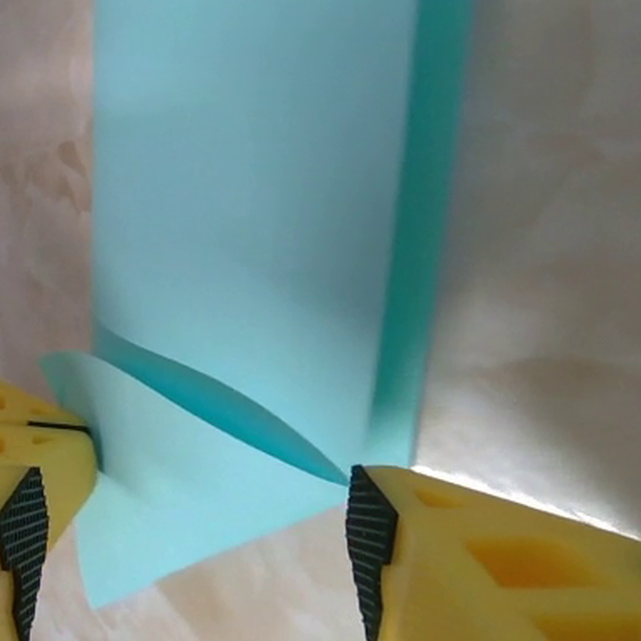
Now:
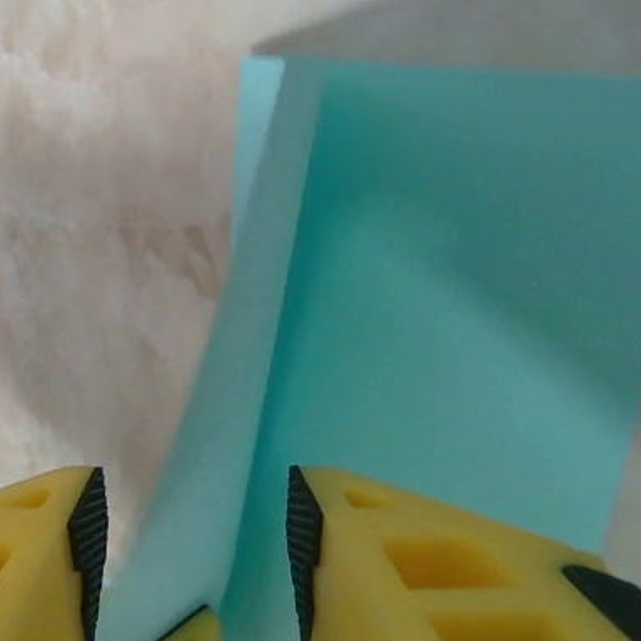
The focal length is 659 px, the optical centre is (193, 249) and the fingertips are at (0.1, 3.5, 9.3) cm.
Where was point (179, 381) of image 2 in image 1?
[64, 308]
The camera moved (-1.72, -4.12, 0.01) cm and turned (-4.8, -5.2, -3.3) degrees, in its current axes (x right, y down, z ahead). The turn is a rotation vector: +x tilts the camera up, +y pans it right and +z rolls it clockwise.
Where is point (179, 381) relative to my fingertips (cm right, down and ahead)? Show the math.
In image 1: (64, 308)
Lens distortion: small
Corrected for the turn = (64, 308) rotated by (4.8, 5.2, 3.3) degrees = (124, 247)
Parallax in y = 247 - 381 = -134 px
Pixels from centre = 247 - 249 = -2 px
Depth = (focal length × move down - pixels from centre × move ahead) / parallax = (659 × (-4.12) - (-2) × 0.01) / (-134) = (-2715.08 - (-0.02)) / (-134) = -2715.06 / (-134) = 20.3 cm
Right of the camera = (x - centre x) × depth / focal length = (179 - 193) × 20.3 / 659 = -0.4 cm
Down from the camera = (y - centre y) × depth / focal length = (381 - 249) × 20.3 / 659 = 4.1 cm
From the fingertips = (right, down, depth) - fingertips = (-0.4, 4.1, 20.3) - (0.1, 3.5, 9.3) = (-0.5, 0.6, 11.0) cm
Between the fingers? no
